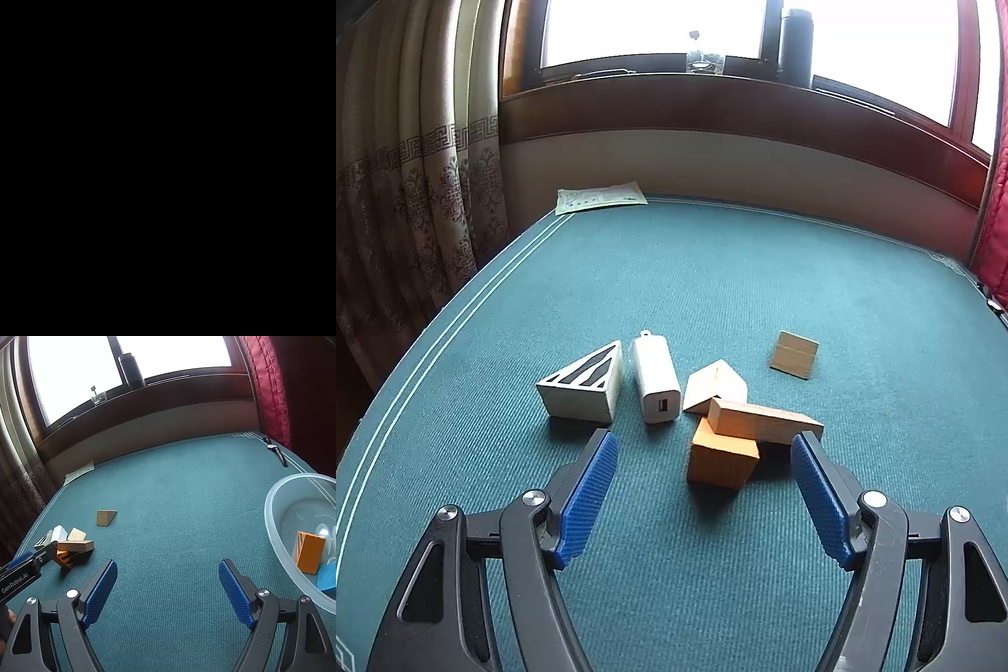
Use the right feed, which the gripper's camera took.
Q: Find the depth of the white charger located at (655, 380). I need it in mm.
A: ~168 millimetres
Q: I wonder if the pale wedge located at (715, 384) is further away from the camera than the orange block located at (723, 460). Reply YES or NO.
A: YES
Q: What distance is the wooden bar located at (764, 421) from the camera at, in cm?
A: ~14 centimetres
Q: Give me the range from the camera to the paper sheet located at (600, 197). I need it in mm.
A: ~482 millimetres
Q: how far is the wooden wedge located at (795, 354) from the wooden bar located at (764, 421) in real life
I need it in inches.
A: ~3 inches
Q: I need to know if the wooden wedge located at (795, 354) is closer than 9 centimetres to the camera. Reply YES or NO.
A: NO
